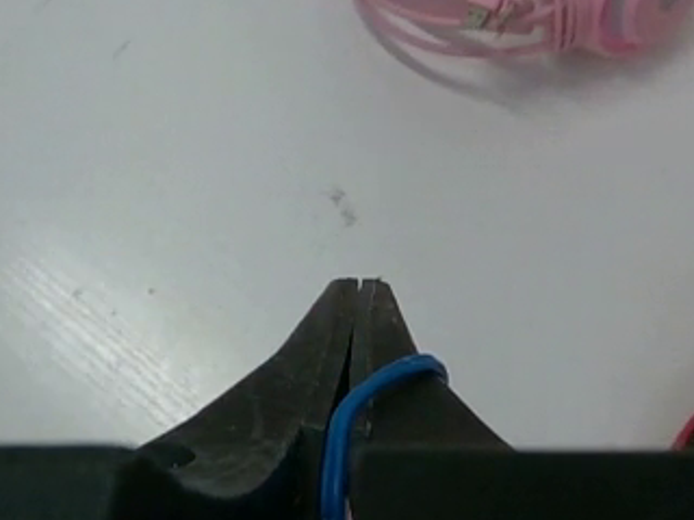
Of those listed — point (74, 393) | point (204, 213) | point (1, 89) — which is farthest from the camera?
point (1, 89)

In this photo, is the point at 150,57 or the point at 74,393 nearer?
the point at 74,393

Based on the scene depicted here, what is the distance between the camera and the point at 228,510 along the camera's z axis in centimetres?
4.4

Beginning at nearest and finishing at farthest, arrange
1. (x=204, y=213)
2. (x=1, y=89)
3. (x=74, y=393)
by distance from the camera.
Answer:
1. (x=74, y=393)
2. (x=204, y=213)
3. (x=1, y=89)

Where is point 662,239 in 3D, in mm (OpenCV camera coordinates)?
(178, -12, 472)

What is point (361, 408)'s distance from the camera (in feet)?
0.298

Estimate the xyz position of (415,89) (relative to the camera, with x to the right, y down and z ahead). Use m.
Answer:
(0.041, -0.103, 0.509)

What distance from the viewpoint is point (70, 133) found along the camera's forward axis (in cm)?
50.7

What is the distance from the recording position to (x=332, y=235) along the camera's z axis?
479mm

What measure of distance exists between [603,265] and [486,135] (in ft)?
0.334

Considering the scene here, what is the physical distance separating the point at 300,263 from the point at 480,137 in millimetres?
130

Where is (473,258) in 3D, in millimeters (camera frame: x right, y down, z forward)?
(71, -1, 472)

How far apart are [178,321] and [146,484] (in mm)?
435

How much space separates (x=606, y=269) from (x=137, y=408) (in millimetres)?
261

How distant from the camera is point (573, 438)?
43.8 cm

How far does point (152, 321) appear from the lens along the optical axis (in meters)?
0.466

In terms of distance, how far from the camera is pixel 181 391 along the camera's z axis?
453 millimetres

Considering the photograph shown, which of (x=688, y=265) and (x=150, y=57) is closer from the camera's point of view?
(x=688, y=265)

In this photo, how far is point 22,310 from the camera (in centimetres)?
47.0

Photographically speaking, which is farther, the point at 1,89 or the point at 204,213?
the point at 1,89

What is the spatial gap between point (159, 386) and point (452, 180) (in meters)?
0.196

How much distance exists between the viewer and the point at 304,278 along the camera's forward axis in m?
0.471

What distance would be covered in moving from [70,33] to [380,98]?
0.199 m
